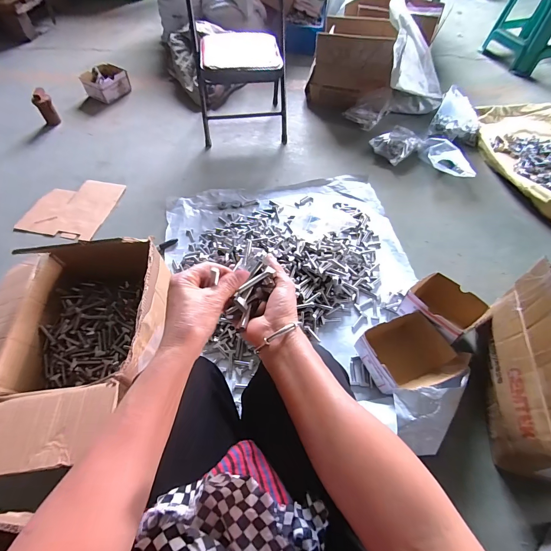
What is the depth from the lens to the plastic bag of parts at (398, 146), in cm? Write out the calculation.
Opposite edges: (378, 155), (411, 130)
Actual span parallel to the image plane ≈ 15.6 cm
Span in the image = sqrt((411 - 378)^2 + (155 - 130)^2) = 41 px
Focal length ≈ 310 px
Distance = focal length * actual span / span in the image = 310 * 15.6 / 41 = 118.0 cm
